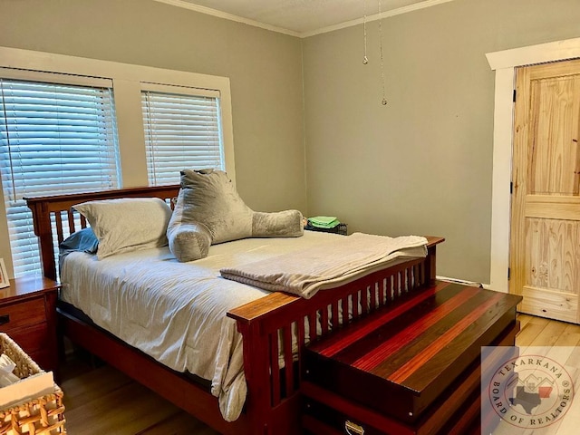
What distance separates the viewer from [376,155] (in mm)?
4055

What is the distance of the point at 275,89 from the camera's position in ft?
14.0

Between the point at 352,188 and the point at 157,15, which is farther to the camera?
the point at 352,188

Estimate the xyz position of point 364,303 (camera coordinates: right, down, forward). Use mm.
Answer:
(361, 413, 2100)

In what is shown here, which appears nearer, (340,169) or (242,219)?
(242,219)

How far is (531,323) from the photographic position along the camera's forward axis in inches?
126

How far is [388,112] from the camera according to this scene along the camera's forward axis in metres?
3.92

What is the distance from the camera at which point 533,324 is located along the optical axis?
3.18 meters

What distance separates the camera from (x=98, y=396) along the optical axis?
2.40 meters

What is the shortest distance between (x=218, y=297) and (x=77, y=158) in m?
1.81

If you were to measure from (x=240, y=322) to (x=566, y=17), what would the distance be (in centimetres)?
303

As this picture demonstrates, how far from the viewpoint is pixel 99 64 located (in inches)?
118

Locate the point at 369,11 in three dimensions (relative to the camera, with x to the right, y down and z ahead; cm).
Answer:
(69, -179, 377)

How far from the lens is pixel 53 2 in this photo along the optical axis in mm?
2773

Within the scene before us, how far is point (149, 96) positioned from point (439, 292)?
8.21 feet

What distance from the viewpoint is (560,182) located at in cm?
310

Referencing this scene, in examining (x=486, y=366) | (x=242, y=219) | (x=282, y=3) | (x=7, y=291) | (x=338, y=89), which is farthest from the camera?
(x=338, y=89)

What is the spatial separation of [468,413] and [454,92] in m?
2.60

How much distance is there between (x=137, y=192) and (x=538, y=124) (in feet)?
9.64

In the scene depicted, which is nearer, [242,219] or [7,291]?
[7,291]

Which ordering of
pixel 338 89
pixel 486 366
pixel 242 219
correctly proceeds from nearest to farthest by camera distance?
pixel 486 366
pixel 242 219
pixel 338 89

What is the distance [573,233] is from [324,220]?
79.3 inches

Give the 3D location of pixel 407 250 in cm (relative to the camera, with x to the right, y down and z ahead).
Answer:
(62, 17, 229)
